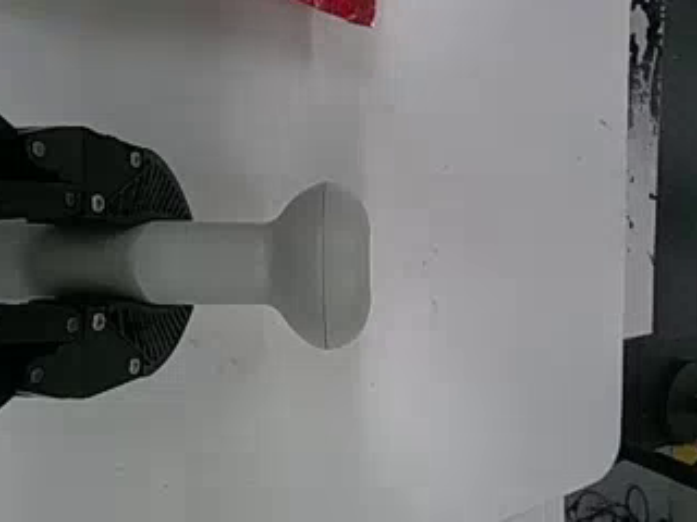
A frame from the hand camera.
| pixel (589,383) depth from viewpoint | 417mm |
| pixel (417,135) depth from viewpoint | 319mm |
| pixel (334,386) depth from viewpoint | 300mm |
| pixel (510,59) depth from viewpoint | 353mm |
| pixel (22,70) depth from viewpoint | 214mm |
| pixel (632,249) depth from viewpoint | 1674mm |
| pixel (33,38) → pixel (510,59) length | 305mm |
